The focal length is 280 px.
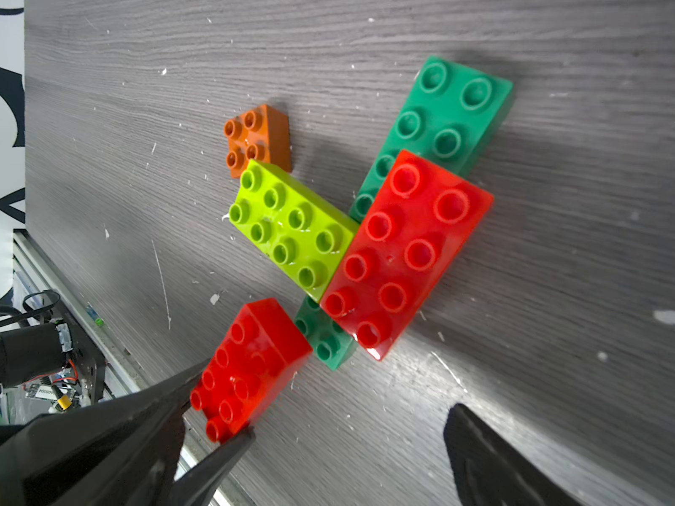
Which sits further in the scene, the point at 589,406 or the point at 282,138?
the point at 282,138

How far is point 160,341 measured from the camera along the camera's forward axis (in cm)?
26.2

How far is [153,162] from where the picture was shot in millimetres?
247

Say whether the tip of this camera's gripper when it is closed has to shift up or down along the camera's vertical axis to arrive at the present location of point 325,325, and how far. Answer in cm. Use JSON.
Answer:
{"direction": "up", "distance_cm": 2.1}

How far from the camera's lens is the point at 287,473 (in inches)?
7.32

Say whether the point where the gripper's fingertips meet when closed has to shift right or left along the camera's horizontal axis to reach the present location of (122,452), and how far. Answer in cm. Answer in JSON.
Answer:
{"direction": "left", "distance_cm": 4.8}

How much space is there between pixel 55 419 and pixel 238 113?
0.598ft

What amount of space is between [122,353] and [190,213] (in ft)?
0.668

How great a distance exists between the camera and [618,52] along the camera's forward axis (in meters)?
0.098

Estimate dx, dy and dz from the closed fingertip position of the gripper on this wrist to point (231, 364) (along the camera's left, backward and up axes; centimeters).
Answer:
(4.1, -2.6, 0.6)

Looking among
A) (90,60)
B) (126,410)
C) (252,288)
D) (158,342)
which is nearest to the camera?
(126,410)

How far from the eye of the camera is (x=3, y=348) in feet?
0.996

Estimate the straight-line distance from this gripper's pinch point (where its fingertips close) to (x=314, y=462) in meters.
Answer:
0.105

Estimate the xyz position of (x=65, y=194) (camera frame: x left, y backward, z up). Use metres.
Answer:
(0.383, -0.373, 0.077)

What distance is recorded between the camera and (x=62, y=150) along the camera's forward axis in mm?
367

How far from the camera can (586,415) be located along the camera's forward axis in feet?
0.351

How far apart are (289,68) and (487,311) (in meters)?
0.158

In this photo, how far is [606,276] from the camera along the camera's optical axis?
0.103m

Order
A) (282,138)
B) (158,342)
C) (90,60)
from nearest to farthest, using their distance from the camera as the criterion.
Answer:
(282,138) → (158,342) → (90,60)

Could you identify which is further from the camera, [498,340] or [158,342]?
[158,342]

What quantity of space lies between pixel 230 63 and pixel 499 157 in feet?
0.577

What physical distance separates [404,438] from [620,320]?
0.099 metres

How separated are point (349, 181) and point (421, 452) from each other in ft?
0.424

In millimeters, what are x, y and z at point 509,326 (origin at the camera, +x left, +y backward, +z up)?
(-68, -117, -27)

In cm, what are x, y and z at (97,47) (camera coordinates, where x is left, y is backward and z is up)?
(25.9, -28.9, 20.7)

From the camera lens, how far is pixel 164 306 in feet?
0.833

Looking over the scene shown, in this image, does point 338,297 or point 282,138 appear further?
point 282,138
